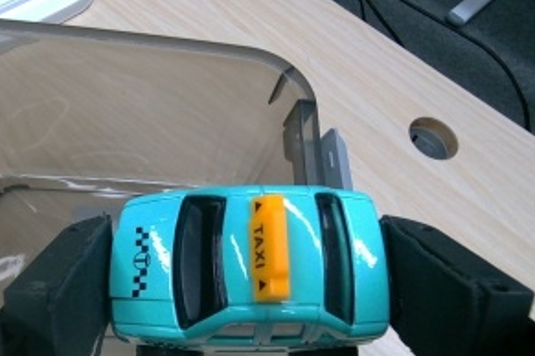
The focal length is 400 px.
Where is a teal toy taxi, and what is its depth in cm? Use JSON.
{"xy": [250, 265], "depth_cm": 7.9}
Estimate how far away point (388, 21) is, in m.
1.47
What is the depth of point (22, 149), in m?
0.30
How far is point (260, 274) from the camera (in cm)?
7.7
